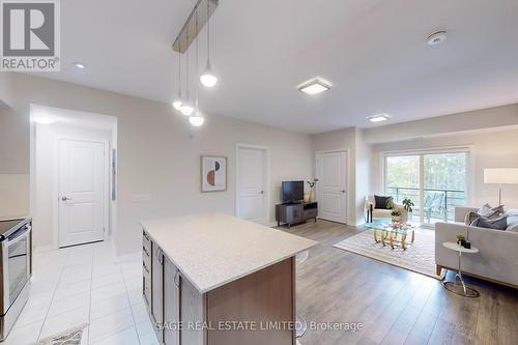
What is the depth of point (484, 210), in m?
3.488
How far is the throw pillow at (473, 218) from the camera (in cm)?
276.4
